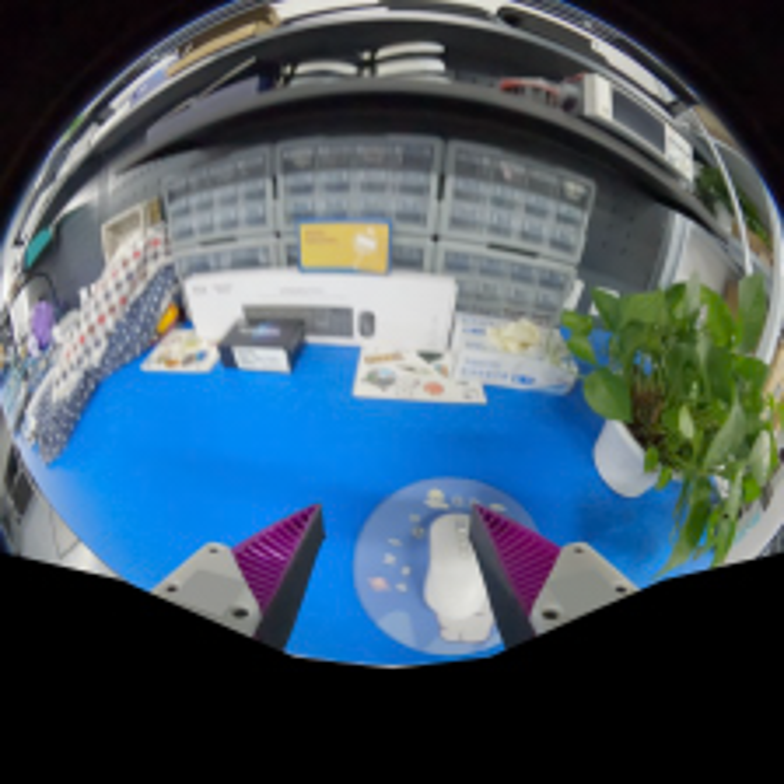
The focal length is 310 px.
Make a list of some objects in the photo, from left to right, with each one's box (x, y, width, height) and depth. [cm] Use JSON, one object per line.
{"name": "sticker sheet", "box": [140, 329, 77, 42], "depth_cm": 53.6}
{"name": "clear plastic drawer cabinet", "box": [164, 147, 109, 101], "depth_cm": 43.1}
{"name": "white keyboard box", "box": [186, 270, 272, 80], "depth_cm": 51.3}
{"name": "small black box", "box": [220, 318, 84, 56], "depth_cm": 47.3}
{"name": "clear plastic drawer cabinet", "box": [276, 136, 165, 98], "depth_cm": 41.3}
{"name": "yellow box", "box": [301, 220, 91, 53], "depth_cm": 43.7}
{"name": "sticker sheet", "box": [354, 346, 132, 60], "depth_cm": 50.8}
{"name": "round blue mouse pad", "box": [354, 480, 182, 178], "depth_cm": 28.6}
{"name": "white computer mouse", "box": [424, 514, 70, 126], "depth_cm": 26.1}
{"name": "clear plastic drawer cabinet", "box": [441, 140, 154, 126], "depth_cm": 41.5}

